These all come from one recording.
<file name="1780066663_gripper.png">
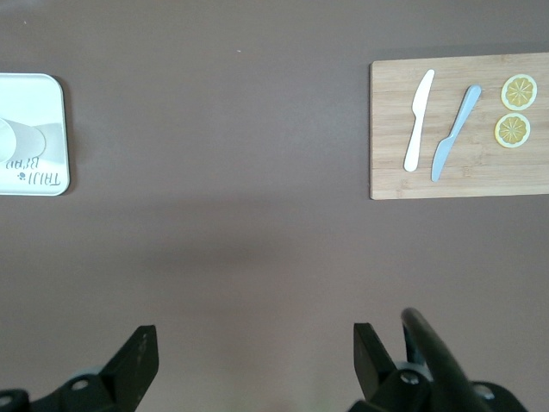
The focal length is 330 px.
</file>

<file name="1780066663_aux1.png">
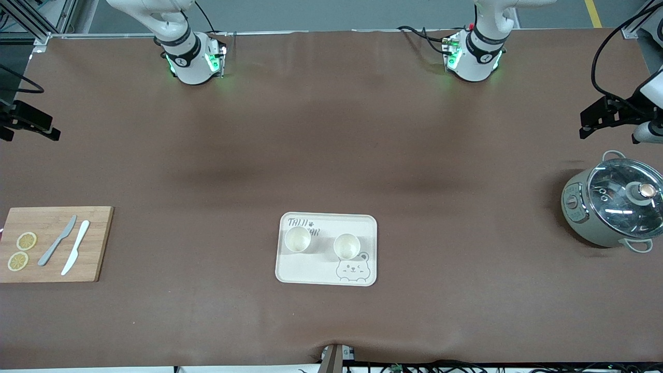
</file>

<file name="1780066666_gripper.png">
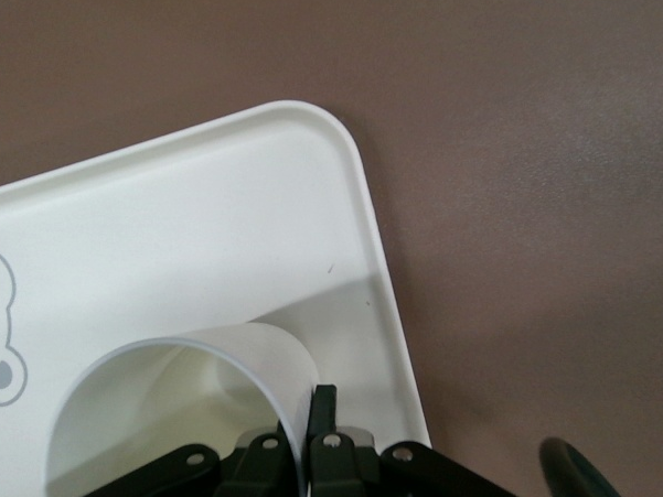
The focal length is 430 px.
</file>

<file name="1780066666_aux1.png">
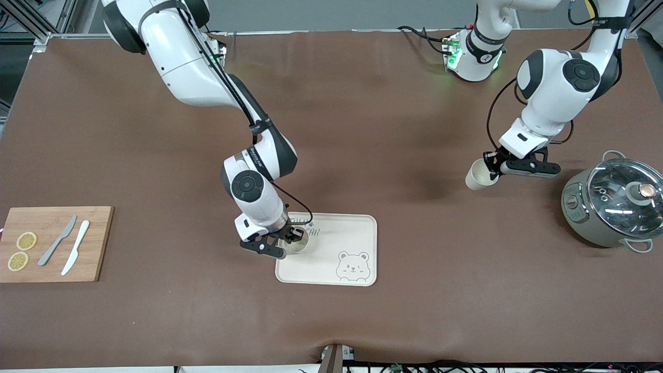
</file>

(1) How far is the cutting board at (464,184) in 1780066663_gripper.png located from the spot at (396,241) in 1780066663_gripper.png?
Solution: 0.16 m
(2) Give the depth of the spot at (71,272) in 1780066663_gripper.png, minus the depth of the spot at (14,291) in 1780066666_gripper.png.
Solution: 0.44 m
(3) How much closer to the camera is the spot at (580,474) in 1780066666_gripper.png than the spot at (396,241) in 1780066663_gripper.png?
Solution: 0.46 m
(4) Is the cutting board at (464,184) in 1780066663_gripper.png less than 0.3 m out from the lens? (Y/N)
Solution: N
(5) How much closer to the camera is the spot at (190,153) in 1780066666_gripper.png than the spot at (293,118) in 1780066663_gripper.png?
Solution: 0.40 m
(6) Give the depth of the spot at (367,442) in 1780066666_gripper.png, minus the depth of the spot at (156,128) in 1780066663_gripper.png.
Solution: -0.48 m
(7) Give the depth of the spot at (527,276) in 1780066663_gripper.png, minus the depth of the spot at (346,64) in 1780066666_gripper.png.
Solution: 0.43 m
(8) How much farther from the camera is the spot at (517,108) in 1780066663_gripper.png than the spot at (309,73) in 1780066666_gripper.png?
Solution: 0.37 m
